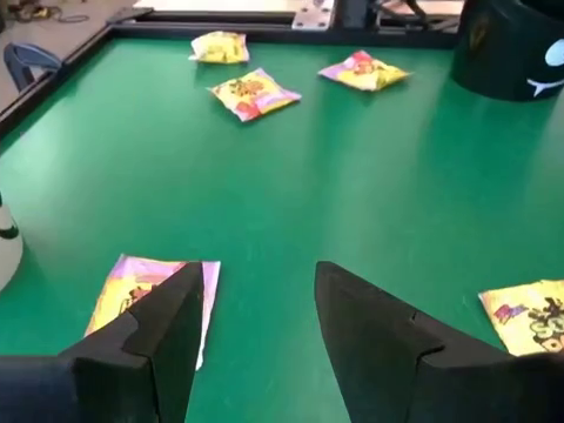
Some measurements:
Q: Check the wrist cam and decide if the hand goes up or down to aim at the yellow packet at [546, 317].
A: Down.
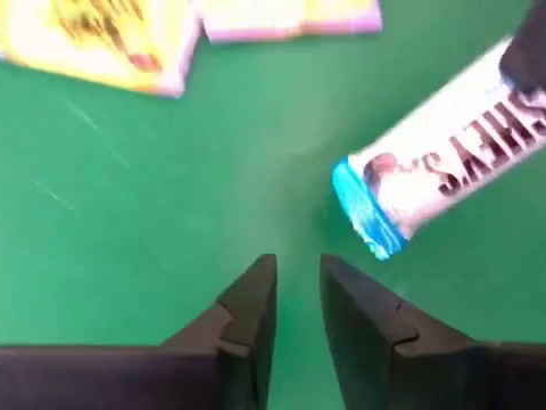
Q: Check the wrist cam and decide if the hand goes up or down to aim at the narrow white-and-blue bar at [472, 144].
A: Up.
